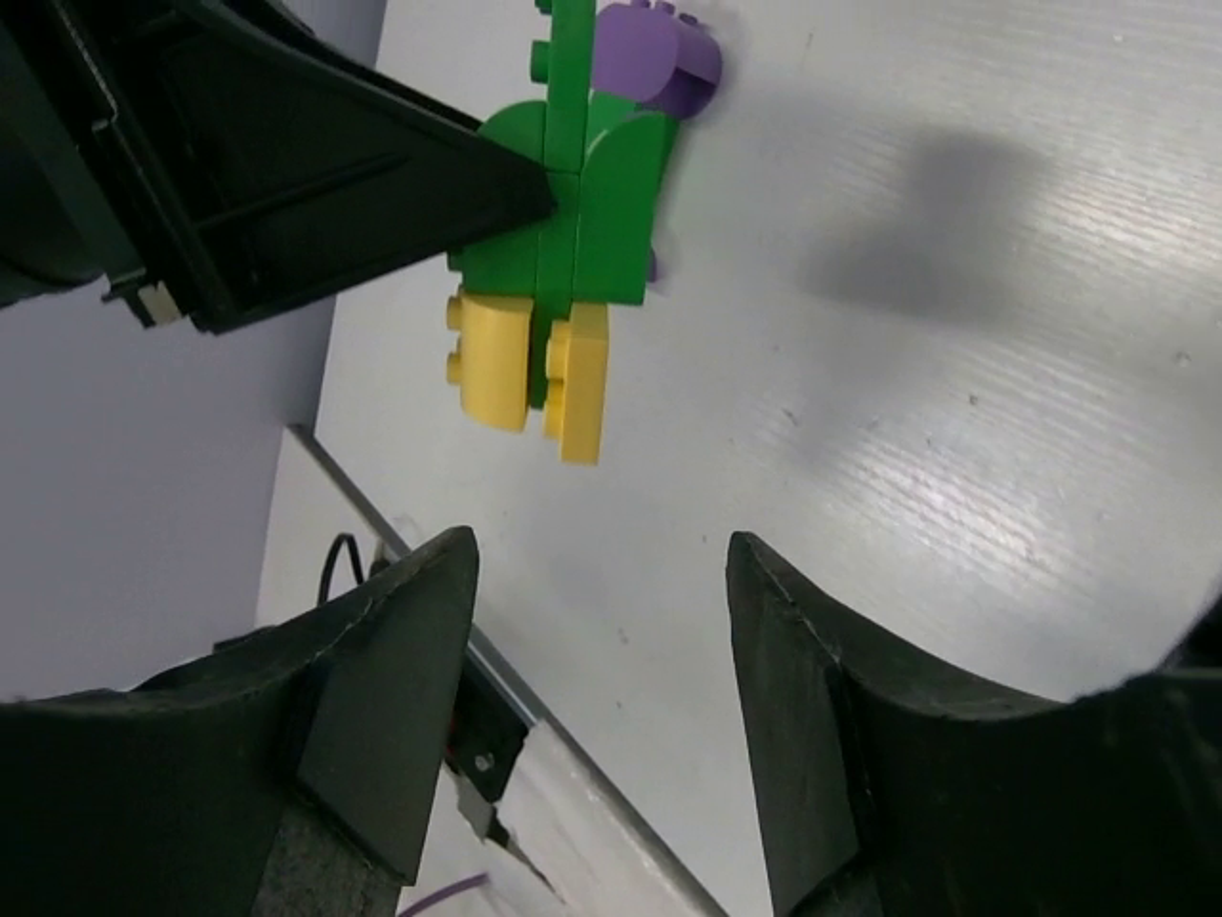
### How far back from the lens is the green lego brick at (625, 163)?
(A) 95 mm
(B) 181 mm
(B)

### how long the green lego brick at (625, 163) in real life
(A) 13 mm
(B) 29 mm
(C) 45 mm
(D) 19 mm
(C)

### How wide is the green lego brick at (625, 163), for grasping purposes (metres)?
0.018 m

